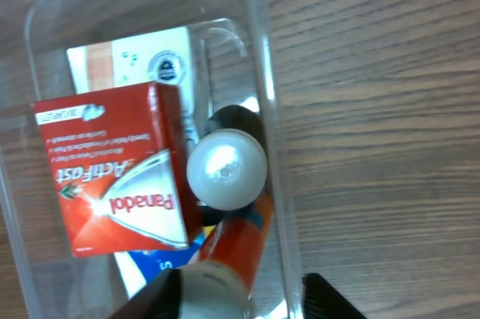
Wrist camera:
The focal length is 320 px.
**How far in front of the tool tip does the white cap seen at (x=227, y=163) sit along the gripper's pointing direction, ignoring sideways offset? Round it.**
~0.03 m

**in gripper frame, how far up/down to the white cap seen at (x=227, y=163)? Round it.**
Up 0.03 m

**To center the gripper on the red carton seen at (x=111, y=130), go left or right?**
Left

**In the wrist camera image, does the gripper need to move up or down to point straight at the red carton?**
Up

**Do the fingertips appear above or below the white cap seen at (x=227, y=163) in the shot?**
Below

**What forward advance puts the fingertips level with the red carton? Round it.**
~0.08 m

